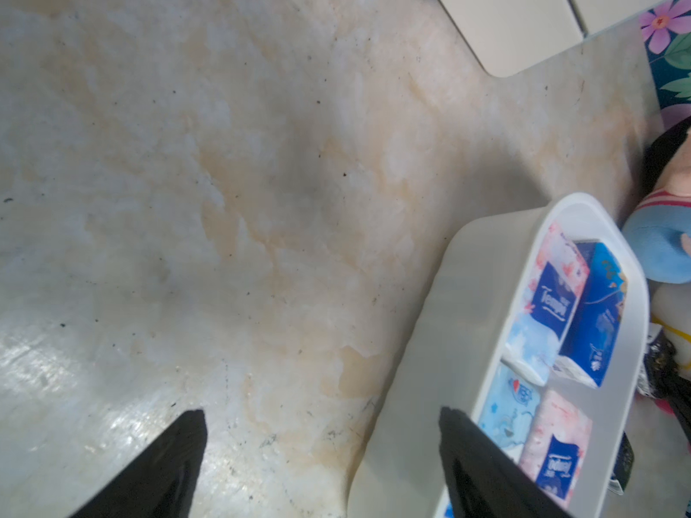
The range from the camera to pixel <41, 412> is 105 mm.
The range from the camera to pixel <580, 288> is 174 mm.
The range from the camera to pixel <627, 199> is 346 mm.
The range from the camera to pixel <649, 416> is 418 mm.
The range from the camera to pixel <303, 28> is 149 mm.
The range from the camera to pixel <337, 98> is 160 mm.
